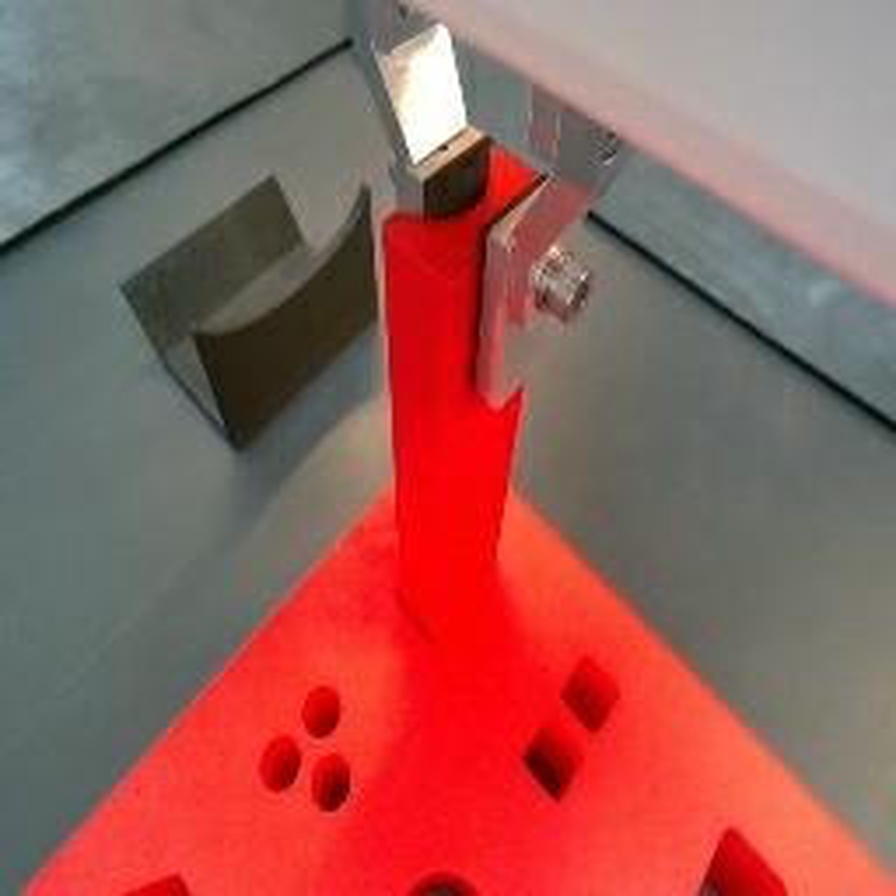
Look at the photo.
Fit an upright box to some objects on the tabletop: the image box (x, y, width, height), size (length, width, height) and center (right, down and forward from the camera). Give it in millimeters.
1. gray curved bracket: [122, 178, 256, 270], [116, 107, 67], [-122, -77, 339] mm

